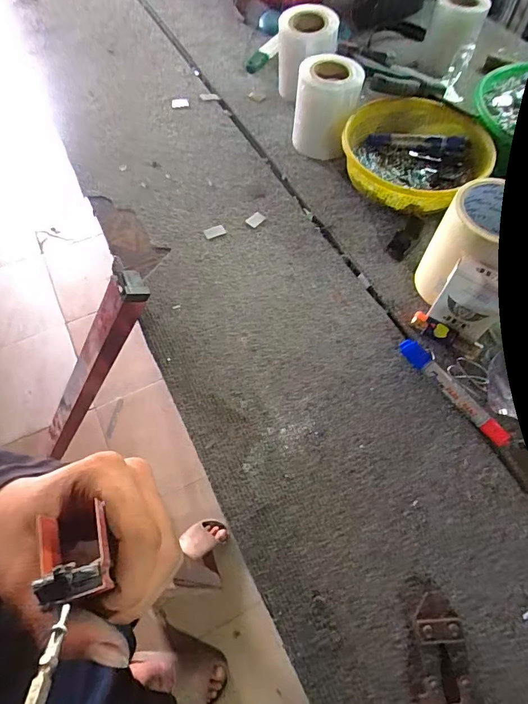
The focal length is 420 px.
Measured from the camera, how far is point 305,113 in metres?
0.59

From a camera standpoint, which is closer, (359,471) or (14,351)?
(359,471)

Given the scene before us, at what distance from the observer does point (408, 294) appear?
0.50 metres

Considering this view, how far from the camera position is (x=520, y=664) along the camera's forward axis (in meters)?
0.33

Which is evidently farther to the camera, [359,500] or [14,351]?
[14,351]

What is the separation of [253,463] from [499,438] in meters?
0.24

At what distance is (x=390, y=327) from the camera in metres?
0.48

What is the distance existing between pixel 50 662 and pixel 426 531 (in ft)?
1.03

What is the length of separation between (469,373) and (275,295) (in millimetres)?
230

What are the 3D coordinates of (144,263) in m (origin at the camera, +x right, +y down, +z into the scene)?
(-0.151, -0.112, 0.532)

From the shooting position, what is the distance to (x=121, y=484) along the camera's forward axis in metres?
0.22

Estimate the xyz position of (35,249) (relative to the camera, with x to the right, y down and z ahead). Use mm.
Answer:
(-1067, -479, 1969)

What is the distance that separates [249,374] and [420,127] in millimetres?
451

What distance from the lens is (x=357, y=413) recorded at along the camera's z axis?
430 millimetres

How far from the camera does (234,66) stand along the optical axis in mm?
767

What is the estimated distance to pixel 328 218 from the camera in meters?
0.57

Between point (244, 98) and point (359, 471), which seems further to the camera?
point (244, 98)

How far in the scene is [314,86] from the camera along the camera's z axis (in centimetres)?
55.3

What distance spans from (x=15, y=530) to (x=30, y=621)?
0.05 metres

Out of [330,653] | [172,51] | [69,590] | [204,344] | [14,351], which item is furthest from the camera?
[14,351]

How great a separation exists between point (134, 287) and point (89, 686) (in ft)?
1.21

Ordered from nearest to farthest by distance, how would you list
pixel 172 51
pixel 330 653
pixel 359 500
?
pixel 330 653 → pixel 359 500 → pixel 172 51

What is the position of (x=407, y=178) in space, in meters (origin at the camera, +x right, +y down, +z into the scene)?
(0.196, -0.238, 0.577)
